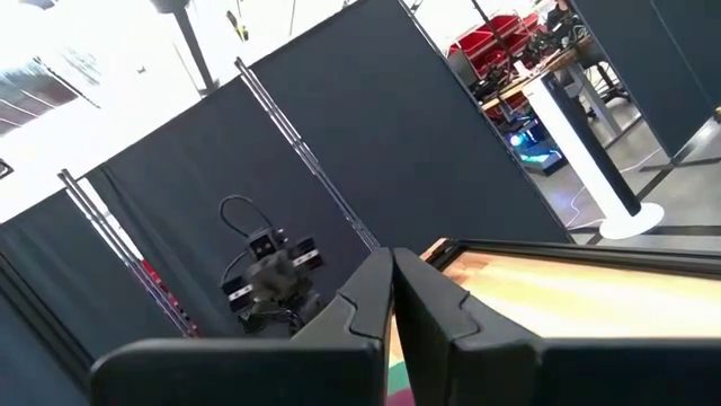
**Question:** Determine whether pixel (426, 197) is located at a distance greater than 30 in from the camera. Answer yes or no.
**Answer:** Yes

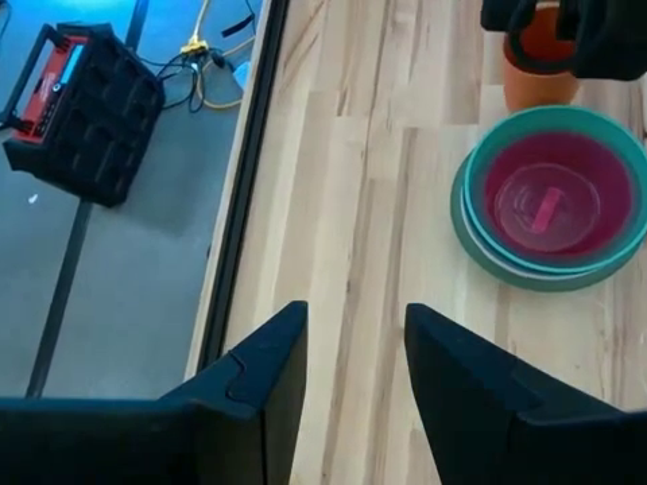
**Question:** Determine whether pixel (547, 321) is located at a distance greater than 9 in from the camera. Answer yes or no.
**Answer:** Yes

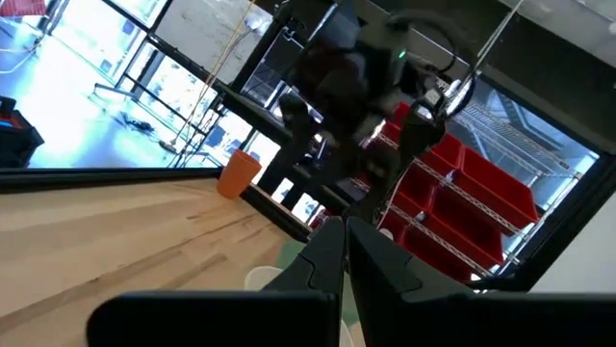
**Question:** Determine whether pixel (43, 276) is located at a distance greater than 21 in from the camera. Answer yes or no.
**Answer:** No

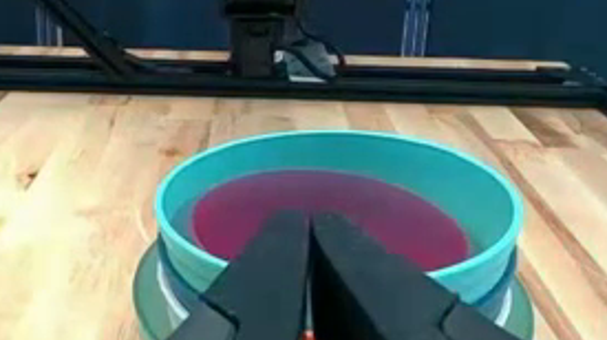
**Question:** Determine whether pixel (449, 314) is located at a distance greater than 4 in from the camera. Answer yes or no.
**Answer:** No

